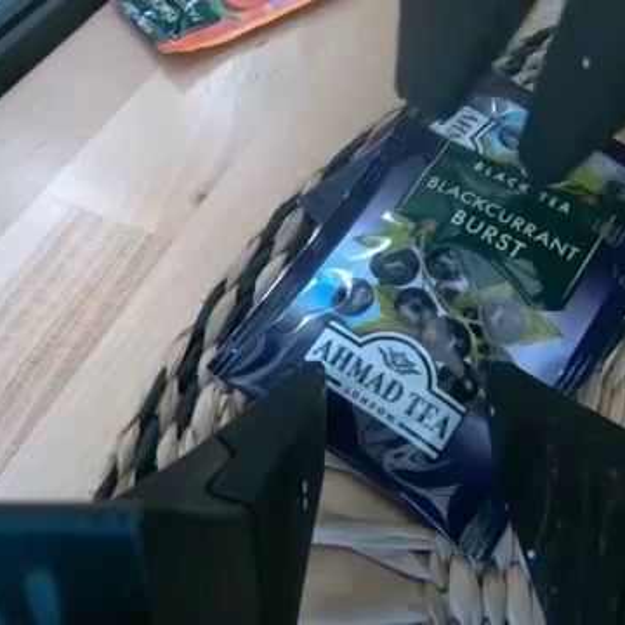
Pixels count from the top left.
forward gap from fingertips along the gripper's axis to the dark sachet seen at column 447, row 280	0.02 meters
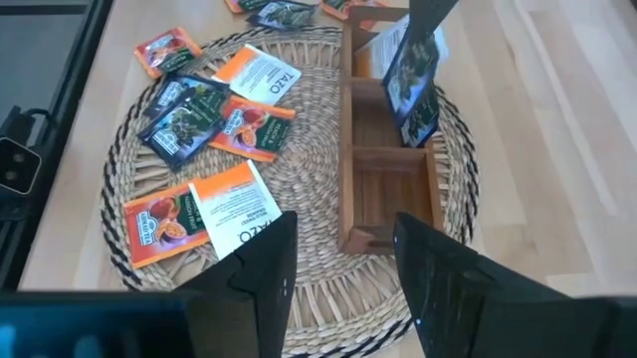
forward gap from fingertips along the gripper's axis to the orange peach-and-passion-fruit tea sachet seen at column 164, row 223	0.17 meters
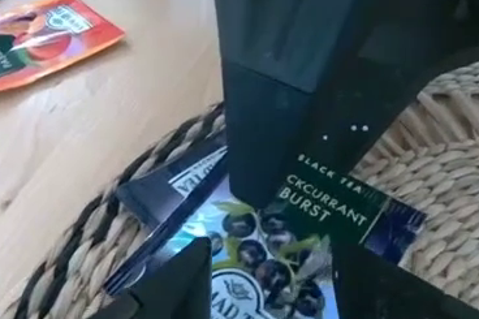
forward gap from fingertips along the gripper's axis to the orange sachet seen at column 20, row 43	0.12 meters
